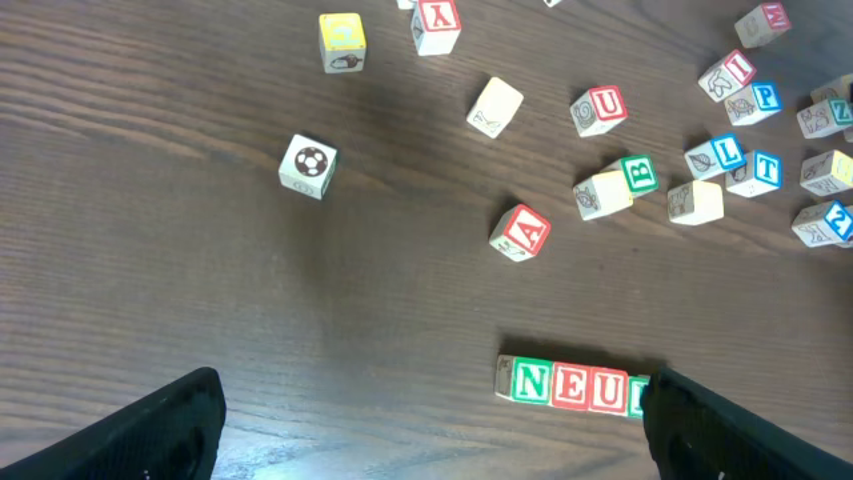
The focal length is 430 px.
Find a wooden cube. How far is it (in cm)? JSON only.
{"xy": [727, 78], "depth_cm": 40.9}
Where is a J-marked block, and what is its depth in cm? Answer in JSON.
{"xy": [523, 228], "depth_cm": 31.6}
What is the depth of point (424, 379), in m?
0.308
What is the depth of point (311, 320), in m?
0.298
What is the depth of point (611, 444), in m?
0.331
